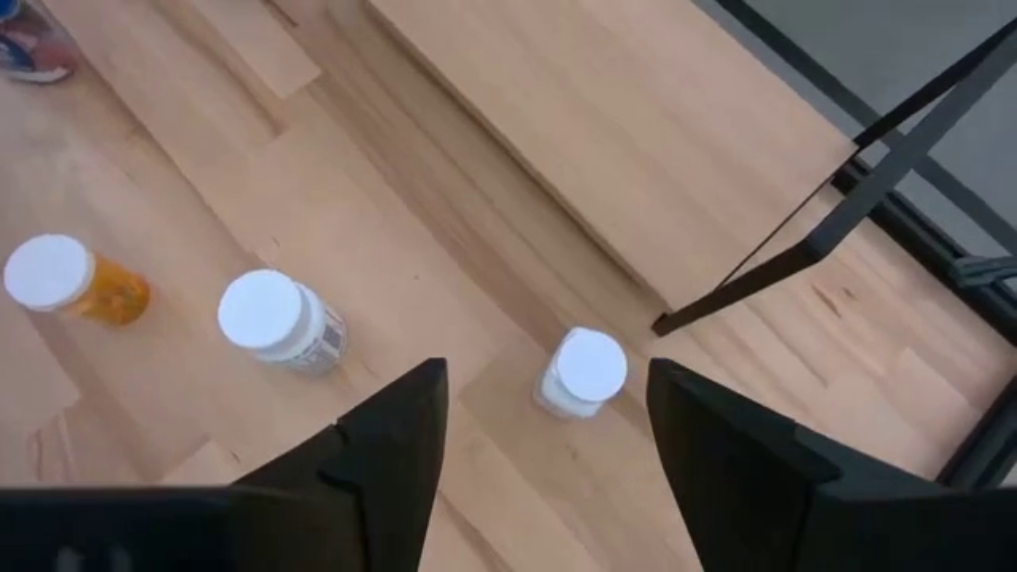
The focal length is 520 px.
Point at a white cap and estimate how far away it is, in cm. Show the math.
Position in the image: (51, 264)
Endpoints: (48, 235), (48, 310)
Size in the image = 310 − 235 = 75 px
Real size ≈ 4.5 cm
Distance from the camera = focal length × real size ÷ size in the image = 520 × 4.5 ÷ 75 = 31.2 cm
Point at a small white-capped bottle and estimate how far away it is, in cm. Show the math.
Position in the image: (277, 320)
Endpoints: (263, 359), (304, 286)
Size in the image = √((304 − 263)² + (359 − 286)²) = 84 px
Real size ≈ 4.5 cm
Distance from the camera = focal length × real size ÷ size in the image = 520 × 4.5 ÷ 84 = 27.9 cm
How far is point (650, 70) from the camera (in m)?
0.385
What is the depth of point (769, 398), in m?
0.369
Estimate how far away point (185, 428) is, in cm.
34.0
